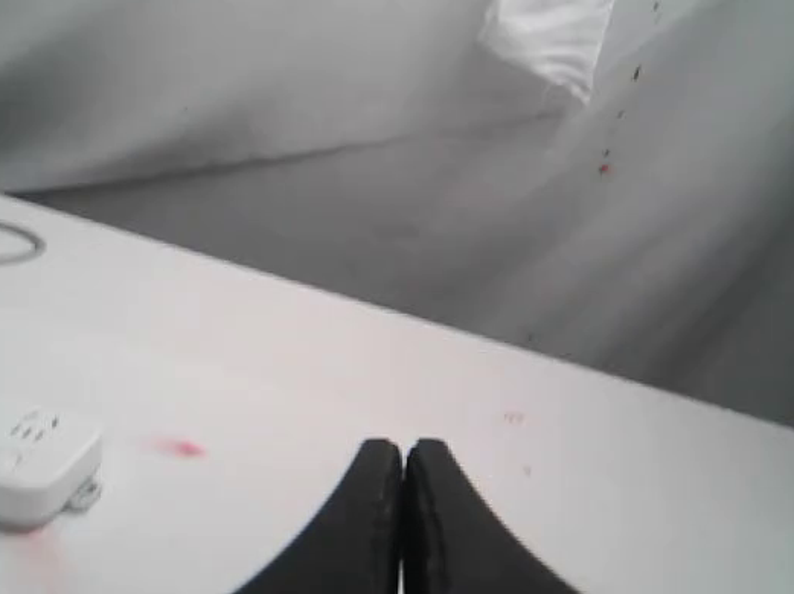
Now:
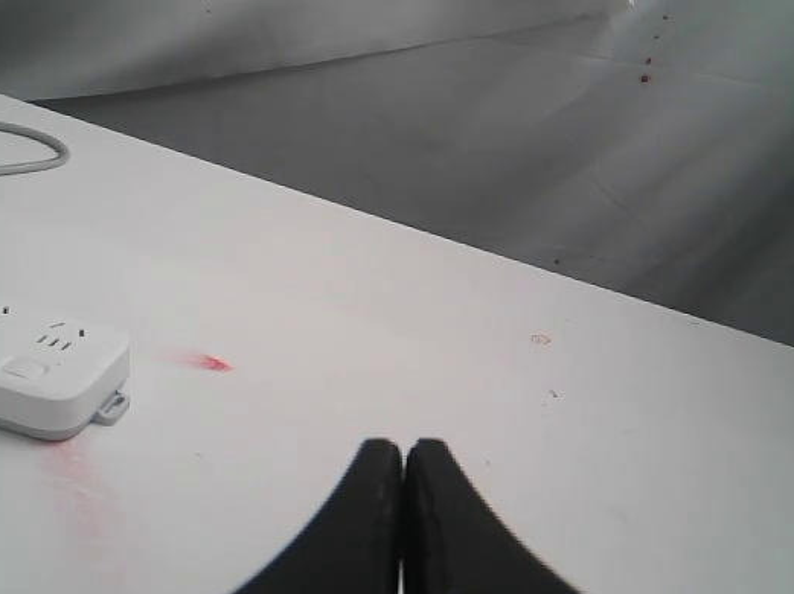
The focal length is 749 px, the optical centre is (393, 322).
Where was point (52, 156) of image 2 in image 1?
[28, 248]
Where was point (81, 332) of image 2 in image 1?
[54, 422]
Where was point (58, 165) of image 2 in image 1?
[33, 257]
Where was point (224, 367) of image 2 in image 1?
[196, 452]
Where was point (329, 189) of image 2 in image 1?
[305, 274]
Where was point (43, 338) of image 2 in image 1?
[16, 429]
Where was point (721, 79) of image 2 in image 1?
[675, 167]
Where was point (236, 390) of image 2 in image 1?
[210, 475]
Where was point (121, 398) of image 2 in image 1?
[93, 485]
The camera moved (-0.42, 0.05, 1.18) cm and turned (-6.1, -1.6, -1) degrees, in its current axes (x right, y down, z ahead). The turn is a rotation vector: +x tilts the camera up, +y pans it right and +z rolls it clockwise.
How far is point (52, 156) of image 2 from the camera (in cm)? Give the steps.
Match in image 1: (28, 248)
Lens distortion: small
Without the rotation = (28, 248) rotated by (6.1, 1.6, 1) degrees = (50, 162)
Disparity in y = 162 - 156 = 6 px, too small to triangulate
Depth by eye ≈ 65.4 cm
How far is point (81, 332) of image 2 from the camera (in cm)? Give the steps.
Match in image 1: (54, 422)
Lens distortion: small
Without the rotation = (54, 422) rotated by (6.1, 1.6, 1) degrees = (81, 335)
Disparity in y = 335 - 332 = 3 px, too small to triangulate
Depth by eye ≈ 40.0 cm
